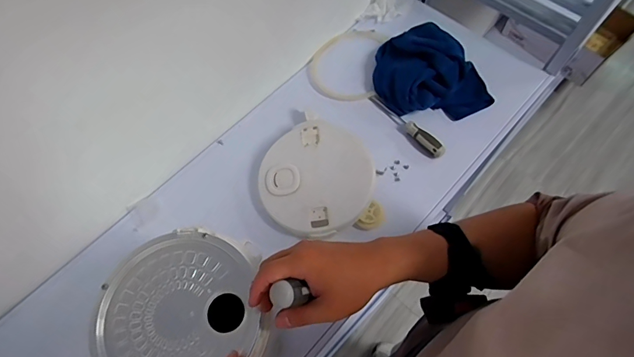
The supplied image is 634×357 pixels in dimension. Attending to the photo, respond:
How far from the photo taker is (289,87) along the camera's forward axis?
0.81 metres

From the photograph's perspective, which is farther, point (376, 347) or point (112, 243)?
point (376, 347)

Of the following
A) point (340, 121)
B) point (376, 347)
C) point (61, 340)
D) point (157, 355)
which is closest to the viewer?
point (157, 355)

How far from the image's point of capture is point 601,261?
0.882 feet

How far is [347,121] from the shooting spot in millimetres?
791

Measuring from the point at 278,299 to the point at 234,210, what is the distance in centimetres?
33.2

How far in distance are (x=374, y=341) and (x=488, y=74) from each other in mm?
1052

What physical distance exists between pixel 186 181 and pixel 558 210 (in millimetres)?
581

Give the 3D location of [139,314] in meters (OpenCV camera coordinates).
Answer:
(-0.200, 0.153, 0.436)

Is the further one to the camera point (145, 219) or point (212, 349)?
point (145, 219)

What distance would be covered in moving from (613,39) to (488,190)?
2.945ft

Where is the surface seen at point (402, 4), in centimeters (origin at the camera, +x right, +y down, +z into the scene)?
(20.3, -41.0, 91.1)

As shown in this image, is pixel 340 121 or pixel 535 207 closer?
pixel 535 207

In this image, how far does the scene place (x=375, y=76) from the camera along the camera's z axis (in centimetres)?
79.8

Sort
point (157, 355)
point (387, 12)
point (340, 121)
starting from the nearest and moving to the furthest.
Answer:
point (157, 355) → point (340, 121) → point (387, 12)

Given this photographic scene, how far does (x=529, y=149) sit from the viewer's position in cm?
178.7

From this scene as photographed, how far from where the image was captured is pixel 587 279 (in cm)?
26.7

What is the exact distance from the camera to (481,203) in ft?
5.63

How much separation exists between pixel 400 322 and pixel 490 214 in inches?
44.18

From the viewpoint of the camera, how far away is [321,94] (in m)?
0.81

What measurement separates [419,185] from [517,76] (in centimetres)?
34.6

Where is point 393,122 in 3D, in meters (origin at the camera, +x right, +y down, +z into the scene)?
(0.152, -0.112, 0.770)

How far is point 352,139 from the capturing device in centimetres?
72.9
